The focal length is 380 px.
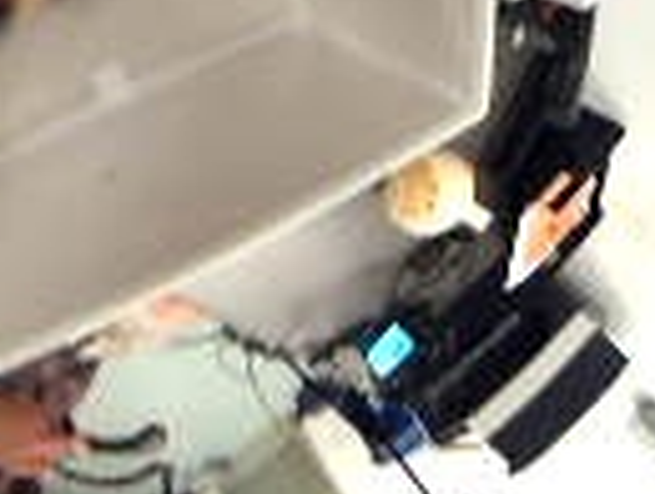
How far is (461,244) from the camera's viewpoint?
54.5 cm

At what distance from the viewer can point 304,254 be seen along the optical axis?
1.391 ft

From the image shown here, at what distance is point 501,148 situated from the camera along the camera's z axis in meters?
0.48

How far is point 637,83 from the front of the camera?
42.4 centimetres

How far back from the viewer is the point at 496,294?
0.67 m

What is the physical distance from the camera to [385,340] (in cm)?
58.8

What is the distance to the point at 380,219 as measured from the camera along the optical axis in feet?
1.48

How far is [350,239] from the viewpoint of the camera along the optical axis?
0.44 meters
